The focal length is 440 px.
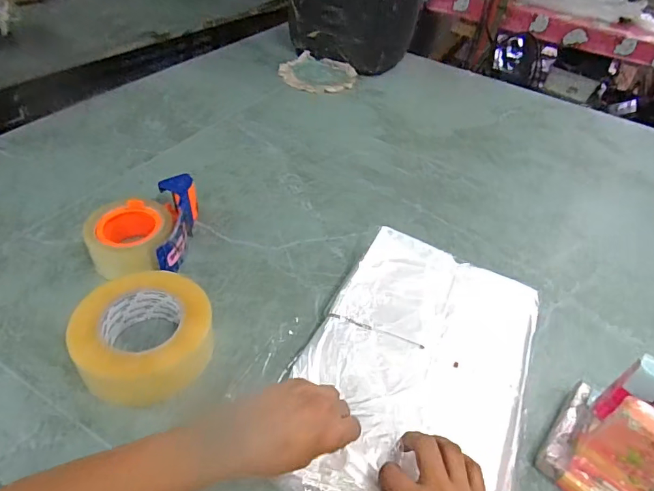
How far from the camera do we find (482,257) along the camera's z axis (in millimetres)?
641

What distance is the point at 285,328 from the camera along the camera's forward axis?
503mm

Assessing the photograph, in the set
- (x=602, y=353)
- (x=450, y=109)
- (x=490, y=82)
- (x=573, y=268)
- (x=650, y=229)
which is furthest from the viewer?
(x=490, y=82)

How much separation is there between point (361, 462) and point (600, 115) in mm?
1088

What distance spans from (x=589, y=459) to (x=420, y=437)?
180mm

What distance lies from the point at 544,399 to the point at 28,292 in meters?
0.60

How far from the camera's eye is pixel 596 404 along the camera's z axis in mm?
429

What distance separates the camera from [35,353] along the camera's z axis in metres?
0.45

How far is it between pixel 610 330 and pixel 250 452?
49.8 cm

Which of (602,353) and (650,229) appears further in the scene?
(650,229)

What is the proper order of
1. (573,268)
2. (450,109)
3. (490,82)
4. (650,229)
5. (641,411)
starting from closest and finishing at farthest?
1. (641,411)
2. (573,268)
3. (650,229)
4. (450,109)
5. (490,82)

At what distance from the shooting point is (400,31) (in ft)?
3.51

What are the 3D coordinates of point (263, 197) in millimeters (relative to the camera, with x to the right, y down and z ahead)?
(-100, -76, 690)

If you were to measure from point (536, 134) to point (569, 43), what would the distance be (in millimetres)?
1154

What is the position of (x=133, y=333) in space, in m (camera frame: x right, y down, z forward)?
(-0.216, 0.098, 0.485)

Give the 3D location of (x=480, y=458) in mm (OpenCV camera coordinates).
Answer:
(139, 192, 393)

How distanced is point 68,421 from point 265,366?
189 millimetres

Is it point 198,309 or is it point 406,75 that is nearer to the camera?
point 198,309

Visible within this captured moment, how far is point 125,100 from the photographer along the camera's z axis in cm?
86.8

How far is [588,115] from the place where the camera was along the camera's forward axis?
106.7cm

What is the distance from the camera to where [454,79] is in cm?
115.4

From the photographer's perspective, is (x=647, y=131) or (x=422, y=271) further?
(x=647, y=131)

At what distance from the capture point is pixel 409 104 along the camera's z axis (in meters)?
1.02
